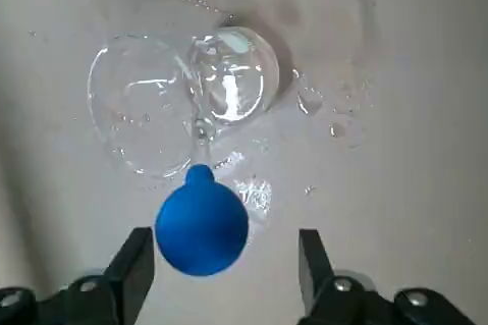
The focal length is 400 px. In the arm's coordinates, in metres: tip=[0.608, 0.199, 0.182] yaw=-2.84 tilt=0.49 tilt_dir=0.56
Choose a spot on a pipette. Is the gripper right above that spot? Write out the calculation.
Pipette: pixel (201, 219)
Where the gripper would land: (227, 243)
Gap right in the image ≈ 0.001 m
Gap up in the image ≈ 0.021 m
Image right, in the arm's axes = (cos(yaw), sin(yaw)) = (cos(-2.84), sin(-2.84)) = (-0.955, -0.297)
Image up, in the arm's axes = (-sin(yaw), cos(yaw)) = (0.297, -0.955)
Move = gap right · image right + gap up · image up = 0.001 · (-0.955, -0.297) + 0.021 · (0.297, -0.955) = (0.005, -0.020) m
Goal = tip + move = (0.608, 0.199) + (0.005, -0.020) = (0.613, 0.179) m
Distance to move = √(0.005² + (-0.020)²) = 0.021 m
Lined up (within 0.02 m)? 0.021 ≥ 0.02, so no
